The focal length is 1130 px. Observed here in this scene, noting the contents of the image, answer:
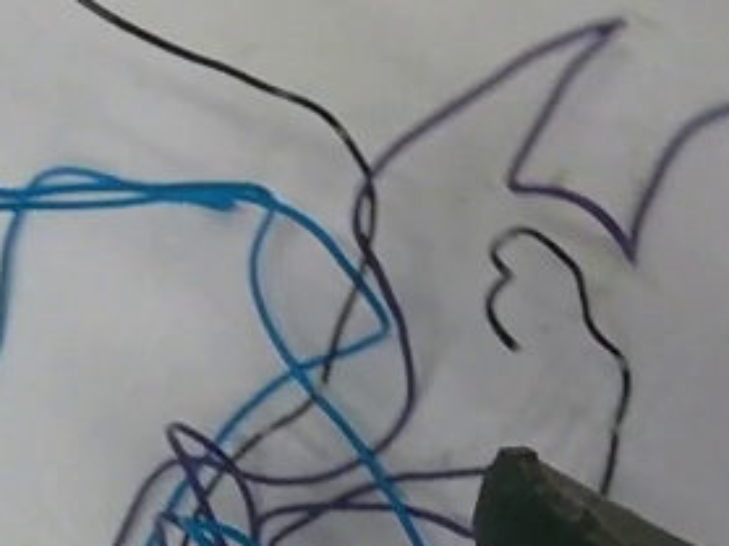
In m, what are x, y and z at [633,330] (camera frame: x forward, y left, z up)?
(0.230, -0.051, -0.012)

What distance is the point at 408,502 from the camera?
0.23m

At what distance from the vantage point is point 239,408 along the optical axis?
0.25m

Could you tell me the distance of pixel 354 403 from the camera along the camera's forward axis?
9.45 inches

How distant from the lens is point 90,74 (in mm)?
271

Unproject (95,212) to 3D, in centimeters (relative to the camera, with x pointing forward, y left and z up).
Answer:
(26.3, 6.5, 1.4)

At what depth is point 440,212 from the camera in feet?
0.80

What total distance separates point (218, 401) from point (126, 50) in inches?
3.48

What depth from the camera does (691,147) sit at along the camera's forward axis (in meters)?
0.23

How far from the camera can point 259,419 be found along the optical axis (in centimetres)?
24.4

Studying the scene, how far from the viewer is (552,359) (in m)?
0.23

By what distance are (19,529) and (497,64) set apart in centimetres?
14.9

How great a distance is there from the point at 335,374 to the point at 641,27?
0.306 ft

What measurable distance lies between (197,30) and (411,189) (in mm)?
66

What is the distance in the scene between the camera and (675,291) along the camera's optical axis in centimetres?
23.0

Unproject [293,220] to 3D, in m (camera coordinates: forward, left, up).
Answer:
(0.251, 0.017, 0.011)

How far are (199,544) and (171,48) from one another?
0.379 ft
